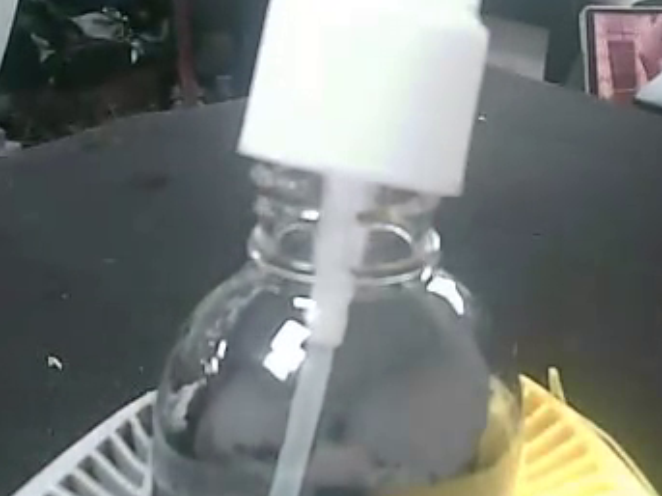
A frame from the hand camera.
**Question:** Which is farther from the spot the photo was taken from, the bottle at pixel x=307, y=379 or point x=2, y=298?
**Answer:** Point x=2, y=298

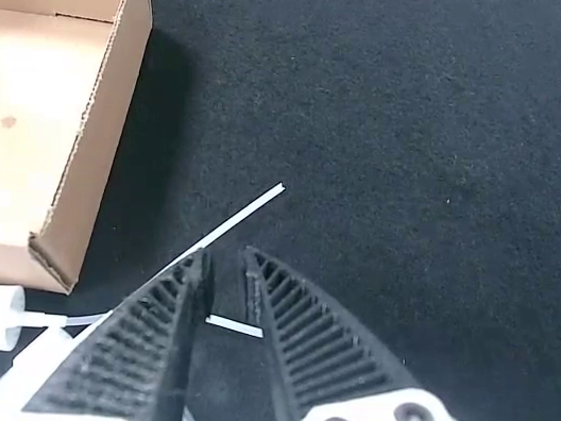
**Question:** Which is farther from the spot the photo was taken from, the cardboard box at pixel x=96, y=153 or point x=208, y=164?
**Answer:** Point x=208, y=164

